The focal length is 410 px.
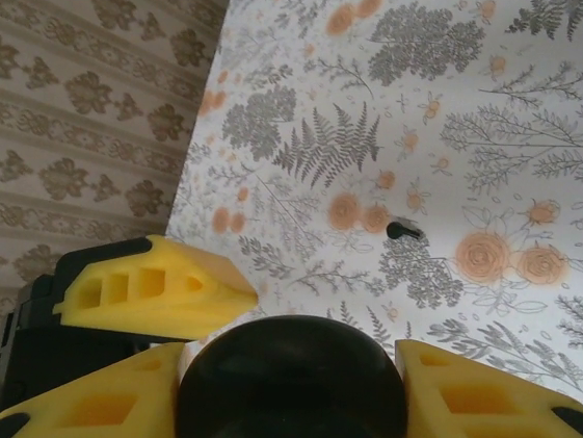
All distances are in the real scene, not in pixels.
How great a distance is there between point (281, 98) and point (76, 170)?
357mm

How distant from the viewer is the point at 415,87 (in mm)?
396

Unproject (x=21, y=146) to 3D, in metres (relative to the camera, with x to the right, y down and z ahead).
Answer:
(-0.400, -0.108, 0.584)

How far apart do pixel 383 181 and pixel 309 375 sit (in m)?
0.346

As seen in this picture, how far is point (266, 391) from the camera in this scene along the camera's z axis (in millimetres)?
74

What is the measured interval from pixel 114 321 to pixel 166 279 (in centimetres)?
2.3

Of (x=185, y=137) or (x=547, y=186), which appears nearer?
(x=547, y=186)

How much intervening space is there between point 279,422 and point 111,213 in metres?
0.692

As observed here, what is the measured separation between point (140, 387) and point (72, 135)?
0.662 metres

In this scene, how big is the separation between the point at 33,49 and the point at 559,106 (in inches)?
25.82

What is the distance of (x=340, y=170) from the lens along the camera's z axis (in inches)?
17.46

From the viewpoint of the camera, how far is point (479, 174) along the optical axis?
1.109 feet

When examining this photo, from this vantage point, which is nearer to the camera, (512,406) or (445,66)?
(512,406)

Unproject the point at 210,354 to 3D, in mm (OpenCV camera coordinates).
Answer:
(-16, 26, 79)

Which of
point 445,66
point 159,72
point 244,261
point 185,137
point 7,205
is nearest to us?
point 445,66

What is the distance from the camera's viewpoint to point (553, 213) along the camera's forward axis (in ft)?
0.971

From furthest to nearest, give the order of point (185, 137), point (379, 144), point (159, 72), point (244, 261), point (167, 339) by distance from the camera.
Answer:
point (185, 137), point (159, 72), point (244, 261), point (379, 144), point (167, 339)

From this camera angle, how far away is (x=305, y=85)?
509 mm

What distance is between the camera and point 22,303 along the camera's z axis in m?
0.148

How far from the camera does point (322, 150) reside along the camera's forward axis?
1.531ft

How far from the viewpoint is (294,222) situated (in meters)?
0.477

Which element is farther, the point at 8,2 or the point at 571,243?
the point at 8,2

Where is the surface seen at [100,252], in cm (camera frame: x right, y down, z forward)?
(-6.8, 1.2, 14.2)
